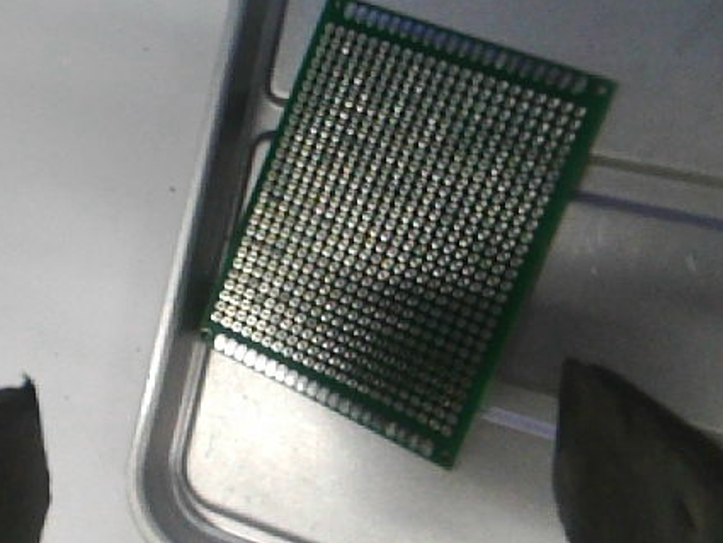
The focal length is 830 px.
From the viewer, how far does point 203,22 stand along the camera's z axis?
0.173 m

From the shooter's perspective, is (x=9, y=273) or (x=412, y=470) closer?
(x=412, y=470)

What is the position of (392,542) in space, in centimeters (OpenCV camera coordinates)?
(0.6, 5.2, 16.6)

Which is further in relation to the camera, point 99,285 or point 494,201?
point 99,285

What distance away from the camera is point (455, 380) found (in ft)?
0.525

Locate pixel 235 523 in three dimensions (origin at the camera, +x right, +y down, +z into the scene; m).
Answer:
(-0.026, 0.052, 0.175)

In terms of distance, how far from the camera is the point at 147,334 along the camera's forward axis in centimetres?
18.0

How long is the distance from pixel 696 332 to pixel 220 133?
0.097 meters

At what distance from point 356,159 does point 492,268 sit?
34 millimetres

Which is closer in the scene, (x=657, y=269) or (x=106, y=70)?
(x=657, y=269)

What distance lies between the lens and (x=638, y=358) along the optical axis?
6.01 inches

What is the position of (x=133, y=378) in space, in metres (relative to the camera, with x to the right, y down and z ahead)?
(-0.050, 0.023, 0.181)

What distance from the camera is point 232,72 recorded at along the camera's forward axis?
168 millimetres

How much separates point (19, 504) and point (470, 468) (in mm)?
85

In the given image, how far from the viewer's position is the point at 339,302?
166 millimetres

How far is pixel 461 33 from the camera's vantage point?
0.157 metres

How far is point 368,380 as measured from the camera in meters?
0.165

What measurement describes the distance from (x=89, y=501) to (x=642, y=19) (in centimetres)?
14.9

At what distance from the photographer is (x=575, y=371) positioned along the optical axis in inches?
4.60

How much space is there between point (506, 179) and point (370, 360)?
0.142 feet
